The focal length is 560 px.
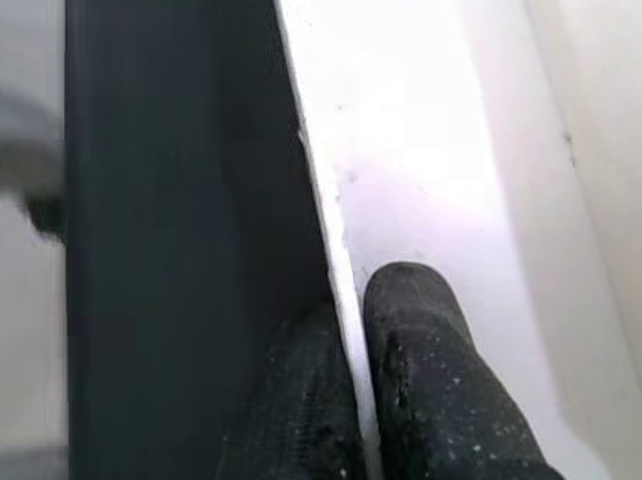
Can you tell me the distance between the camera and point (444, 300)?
0.322ft

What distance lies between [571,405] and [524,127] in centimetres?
7.0

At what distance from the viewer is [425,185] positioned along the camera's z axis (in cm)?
14.3

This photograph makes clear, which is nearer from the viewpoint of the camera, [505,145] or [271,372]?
[271,372]

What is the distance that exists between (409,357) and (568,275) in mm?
85

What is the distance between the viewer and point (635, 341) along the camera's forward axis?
134mm

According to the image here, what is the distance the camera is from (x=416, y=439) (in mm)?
63

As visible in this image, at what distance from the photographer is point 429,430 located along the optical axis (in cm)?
7.1

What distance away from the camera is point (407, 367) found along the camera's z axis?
6.6 cm

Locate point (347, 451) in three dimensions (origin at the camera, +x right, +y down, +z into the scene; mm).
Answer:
(3, 24, 61)

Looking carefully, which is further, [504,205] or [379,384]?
[504,205]

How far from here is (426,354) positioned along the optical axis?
0.218 ft

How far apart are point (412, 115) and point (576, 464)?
0.09 meters

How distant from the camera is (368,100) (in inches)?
5.87

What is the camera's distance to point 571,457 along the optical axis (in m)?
0.12

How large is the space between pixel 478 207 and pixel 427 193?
0.01 meters

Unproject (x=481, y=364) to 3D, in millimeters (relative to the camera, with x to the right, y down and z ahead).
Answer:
(19, 15, 67)

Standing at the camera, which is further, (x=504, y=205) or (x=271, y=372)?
(x=504, y=205)

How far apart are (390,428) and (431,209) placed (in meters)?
0.08

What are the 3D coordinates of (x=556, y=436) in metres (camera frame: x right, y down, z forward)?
(0.054, 0.045, 0.127)

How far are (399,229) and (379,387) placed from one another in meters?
0.08
